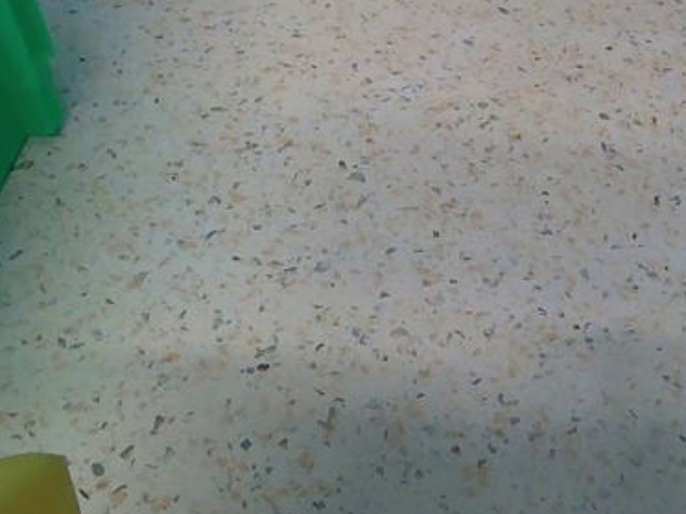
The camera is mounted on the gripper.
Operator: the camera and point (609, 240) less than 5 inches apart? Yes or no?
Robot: no
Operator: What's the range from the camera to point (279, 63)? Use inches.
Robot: ~10.1 inches
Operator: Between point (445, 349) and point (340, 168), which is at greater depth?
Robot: point (340, 168)
